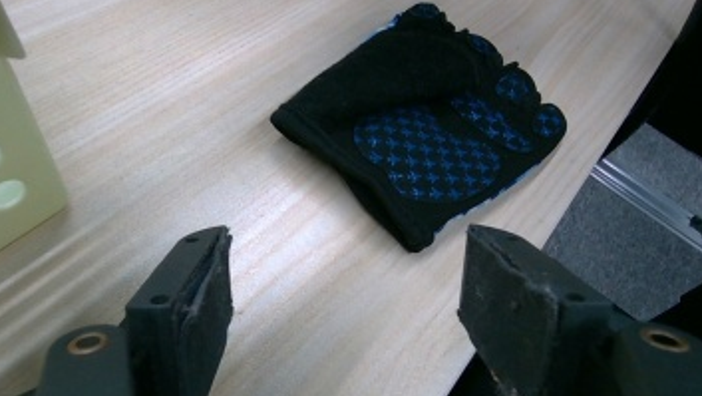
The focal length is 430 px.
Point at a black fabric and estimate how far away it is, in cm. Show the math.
Position in the image: (424, 118)
Edges: (359, 48), (485, 200)
Apparent size = √((485 − 359)² + (200 − 48)²) = 197 px
True size ≈ 7.6 cm
Distance from the camera = focal length × true size / apparent size = 430 × 7.6 / 197 = 16.6 cm
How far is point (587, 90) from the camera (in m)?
0.208
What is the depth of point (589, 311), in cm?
6.5
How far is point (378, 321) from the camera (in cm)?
13.3
